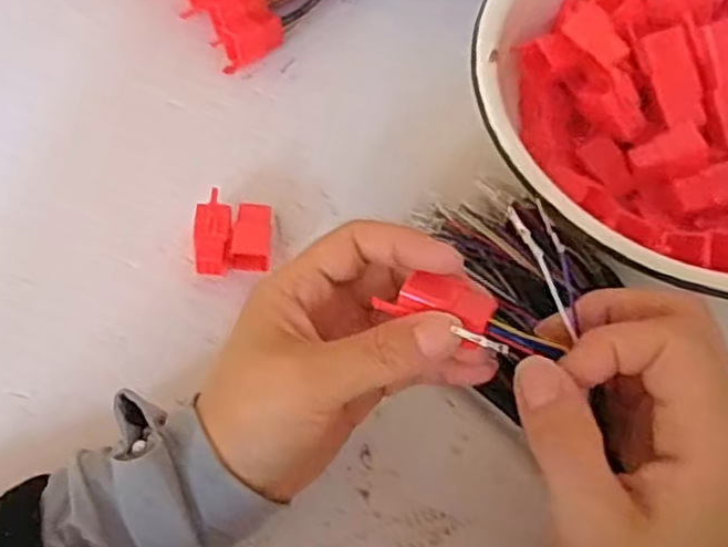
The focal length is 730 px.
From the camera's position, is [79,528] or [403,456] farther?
[403,456]

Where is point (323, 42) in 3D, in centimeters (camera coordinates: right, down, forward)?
(-2.5, -13.2, 42.3)

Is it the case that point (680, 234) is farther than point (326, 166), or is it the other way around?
point (326, 166)

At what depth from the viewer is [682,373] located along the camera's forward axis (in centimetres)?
23.9

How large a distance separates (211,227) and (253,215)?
23mm

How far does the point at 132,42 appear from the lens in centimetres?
41.0

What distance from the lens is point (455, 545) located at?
31.3 cm

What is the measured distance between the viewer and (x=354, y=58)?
41.7cm

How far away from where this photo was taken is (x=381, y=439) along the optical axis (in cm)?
32.8

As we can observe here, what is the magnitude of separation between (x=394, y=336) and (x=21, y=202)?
0.22 m

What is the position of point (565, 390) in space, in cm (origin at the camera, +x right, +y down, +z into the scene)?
(6.2, 3.7, 24.3)

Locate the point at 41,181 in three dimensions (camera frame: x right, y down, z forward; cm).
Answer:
(-16.9, -4.9, 36.3)

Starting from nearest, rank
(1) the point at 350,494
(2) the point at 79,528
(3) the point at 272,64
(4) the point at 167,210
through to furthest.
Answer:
(2) the point at 79,528
(1) the point at 350,494
(4) the point at 167,210
(3) the point at 272,64

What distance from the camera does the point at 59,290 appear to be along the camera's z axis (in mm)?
339

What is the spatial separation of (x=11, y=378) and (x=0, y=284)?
5.0 centimetres

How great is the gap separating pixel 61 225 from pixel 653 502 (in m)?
0.28

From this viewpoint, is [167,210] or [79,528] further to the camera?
[167,210]

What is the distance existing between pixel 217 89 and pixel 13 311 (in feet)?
0.55

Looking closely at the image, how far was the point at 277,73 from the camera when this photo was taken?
0.41m

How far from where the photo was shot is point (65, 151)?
1.222 ft

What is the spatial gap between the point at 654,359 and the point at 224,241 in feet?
0.62

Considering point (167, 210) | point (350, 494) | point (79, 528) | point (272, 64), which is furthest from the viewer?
point (272, 64)

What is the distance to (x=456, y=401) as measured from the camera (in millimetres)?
340
